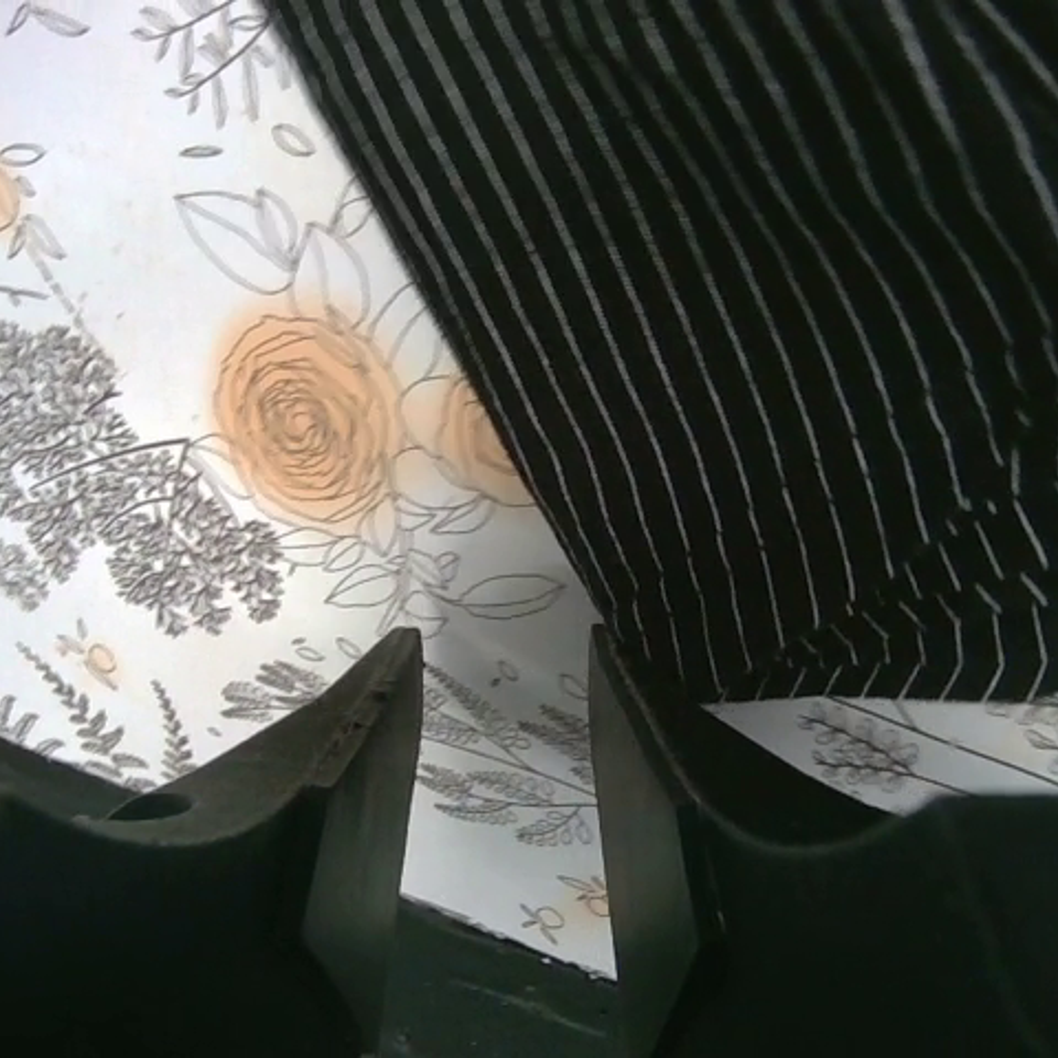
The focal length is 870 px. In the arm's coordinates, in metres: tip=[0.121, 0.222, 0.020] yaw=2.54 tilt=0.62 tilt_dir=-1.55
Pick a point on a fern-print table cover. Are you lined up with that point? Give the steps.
Fern-print table cover: at (150, 441)
Spot straight below the gripper: (524, 627)
Error right in the picture ~ -0.081 m
Error up in the picture ~ 0.027 m
Picture right, in the arm's axes = (cos(yaw), sin(yaw)) = (cos(2.54), sin(2.54)) = (-0.824, 0.566)
Picture up, in the arm's axes = (-sin(yaw), cos(yaw)) = (-0.566, -0.824)
Move = error right * picture right + error up * picture up = -0.081 * (-0.824, 0.566) + 0.027 * (-0.566, -0.824) = (0.051, -0.068) m
New position = tip + move = (0.121, 0.222) + (0.051, -0.068) = (0.172, 0.154) m
Length of the move = sqrt(0.051**2 + (-0.068)**2) = 0.085 m
Lined up (within 0.02 m)? 0.085 >= 0.02, so no
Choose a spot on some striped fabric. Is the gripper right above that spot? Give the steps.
Striped fabric: at (823, 296)
Spot straight below the gripper: (524, 627)
Error right in the picture ~ 0.044 m
Error up in the picture ~ 0.060 m
Picture right, in the arm's axes = (cos(yaw), sin(yaw)) = (cos(2.54), sin(2.54)) = (-0.824, 0.566)
Picture up, in the arm's axes = (-sin(yaw), cos(yaw)) = (-0.566, -0.824)
Move = error right * picture right + error up * picture up = 0.044 * (-0.824, 0.566) + 0.060 * (-0.566, -0.824) = (-0.070, -0.025) m
New position = tip + move = (0.121, 0.222) + (-0.070, -0.025) = (0.051, 0.197) m
Length of the move = sqrt((-0.070)**2 + (-0.025)**2) = 0.074 m
Lined up (within 0.02 m)? 0.074 >= 0.02, so no
